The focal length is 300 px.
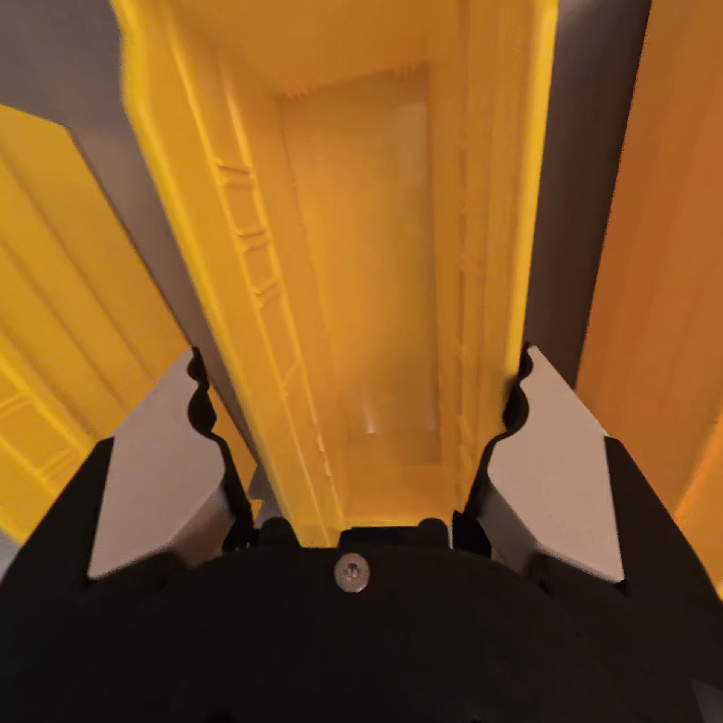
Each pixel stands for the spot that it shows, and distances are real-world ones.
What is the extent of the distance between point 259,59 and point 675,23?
0.544ft

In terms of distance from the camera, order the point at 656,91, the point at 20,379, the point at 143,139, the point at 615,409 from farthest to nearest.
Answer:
the point at 20,379
the point at 615,409
the point at 656,91
the point at 143,139

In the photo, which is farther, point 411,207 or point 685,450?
point 411,207

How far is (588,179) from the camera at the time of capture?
0.162m

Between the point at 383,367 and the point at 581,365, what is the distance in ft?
0.438

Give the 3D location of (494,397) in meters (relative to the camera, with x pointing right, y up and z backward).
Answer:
(0.054, -0.015, -0.124)

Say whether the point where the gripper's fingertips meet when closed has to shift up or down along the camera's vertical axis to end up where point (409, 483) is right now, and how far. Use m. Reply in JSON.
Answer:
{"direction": "down", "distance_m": 0.110}

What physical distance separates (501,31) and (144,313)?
215 millimetres

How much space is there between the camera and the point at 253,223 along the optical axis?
0.427 feet

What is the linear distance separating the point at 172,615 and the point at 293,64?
185 mm

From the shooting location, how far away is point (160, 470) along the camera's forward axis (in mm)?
72

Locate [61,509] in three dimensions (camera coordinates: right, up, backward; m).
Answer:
(-0.063, -0.031, -0.064)

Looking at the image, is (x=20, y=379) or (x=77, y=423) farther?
(x=20, y=379)

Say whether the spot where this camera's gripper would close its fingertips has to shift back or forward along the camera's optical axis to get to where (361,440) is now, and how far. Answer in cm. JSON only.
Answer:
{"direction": "forward", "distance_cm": 10.1}

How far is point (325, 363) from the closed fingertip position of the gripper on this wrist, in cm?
6.1

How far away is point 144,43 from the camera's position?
8.2 centimetres

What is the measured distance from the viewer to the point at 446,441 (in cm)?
21.4

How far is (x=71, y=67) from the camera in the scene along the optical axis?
0.158 m

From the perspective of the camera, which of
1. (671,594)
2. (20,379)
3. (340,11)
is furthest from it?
(20,379)

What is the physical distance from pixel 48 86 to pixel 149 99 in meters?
0.156

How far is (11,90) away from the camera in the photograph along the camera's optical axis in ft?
0.541

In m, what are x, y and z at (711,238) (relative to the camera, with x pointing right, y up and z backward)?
(0.127, 0.045, -0.110)

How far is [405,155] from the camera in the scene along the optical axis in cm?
16.4

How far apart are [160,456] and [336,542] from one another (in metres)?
0.177

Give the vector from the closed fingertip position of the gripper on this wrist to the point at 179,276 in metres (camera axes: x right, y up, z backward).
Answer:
(-0.122, 0.043, -0.052)

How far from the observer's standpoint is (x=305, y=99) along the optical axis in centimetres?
15.5

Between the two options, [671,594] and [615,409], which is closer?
[671,594]
